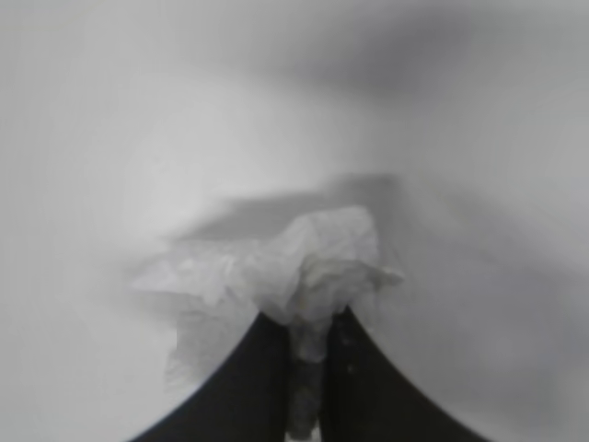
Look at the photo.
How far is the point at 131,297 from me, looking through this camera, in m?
approx. 0.144 meters
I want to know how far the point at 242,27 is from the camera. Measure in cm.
approx. 13.6 centimeters
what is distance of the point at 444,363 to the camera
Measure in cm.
approx. 13.7 centimeters
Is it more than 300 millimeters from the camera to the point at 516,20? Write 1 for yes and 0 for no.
0
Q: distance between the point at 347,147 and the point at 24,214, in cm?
approx. 10.6 centimeters
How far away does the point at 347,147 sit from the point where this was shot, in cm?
approx. 13.5 centimeters
